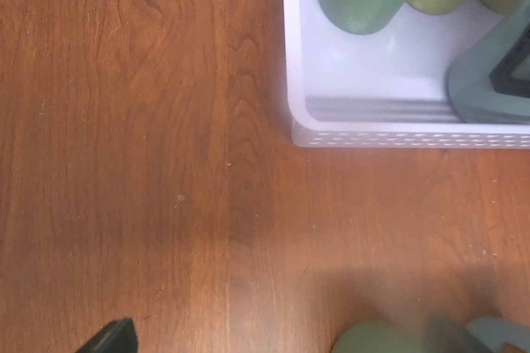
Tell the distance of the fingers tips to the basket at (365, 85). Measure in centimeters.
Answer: 23.8 centimeters away.
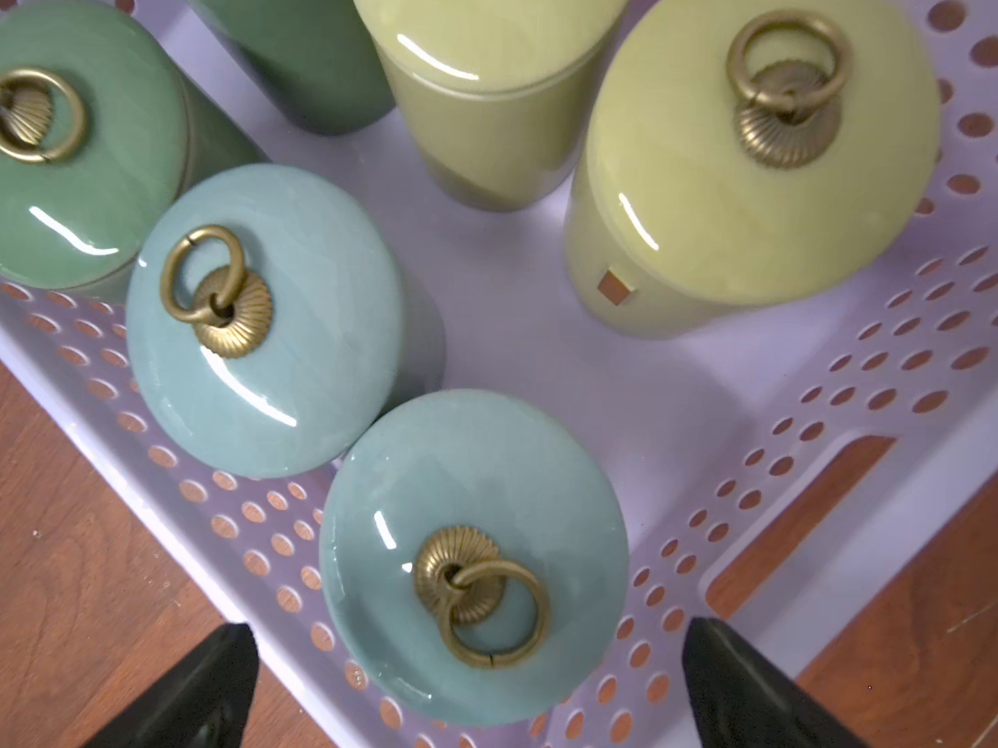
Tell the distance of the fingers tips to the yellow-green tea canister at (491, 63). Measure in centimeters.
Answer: 13.0 centimeters away.
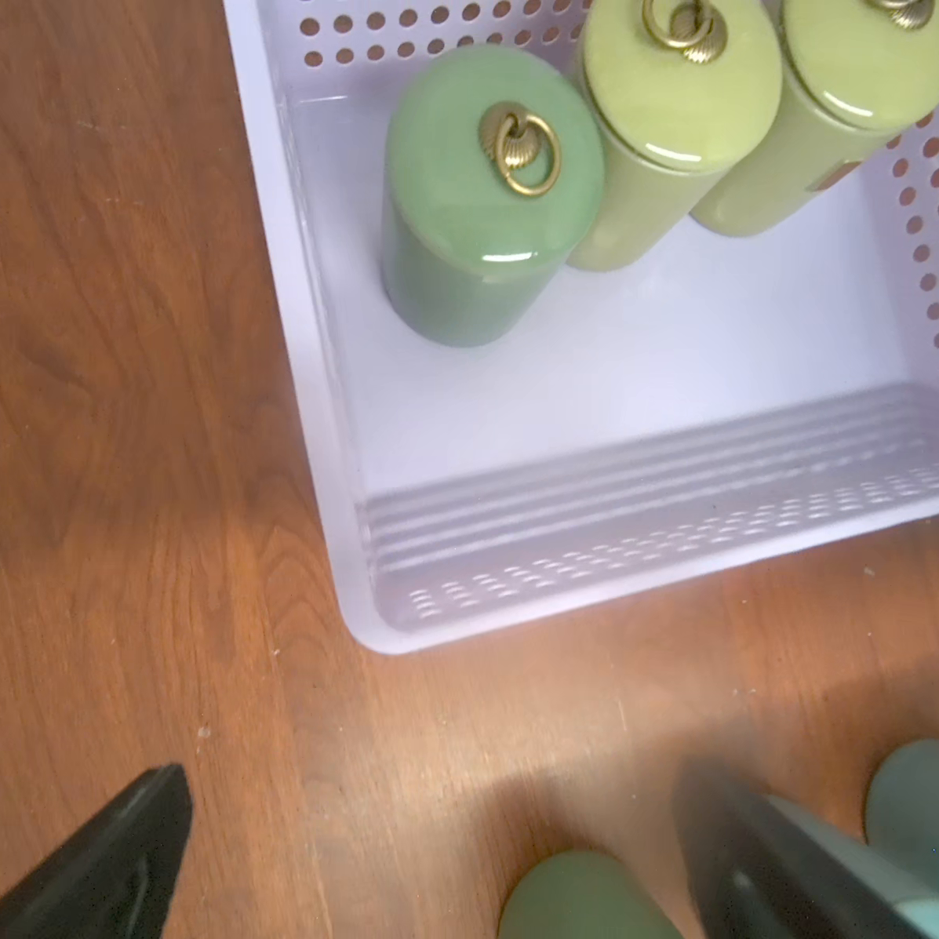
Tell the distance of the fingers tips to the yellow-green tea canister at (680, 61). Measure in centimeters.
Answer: 23.2 centimeters away.
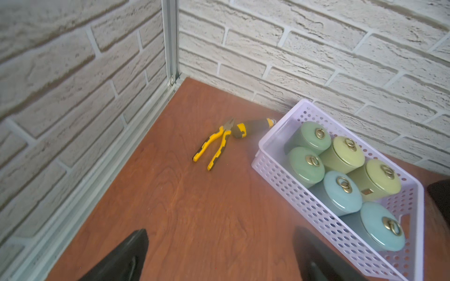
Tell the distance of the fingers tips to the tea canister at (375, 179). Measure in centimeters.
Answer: 42.0 centimeters away.
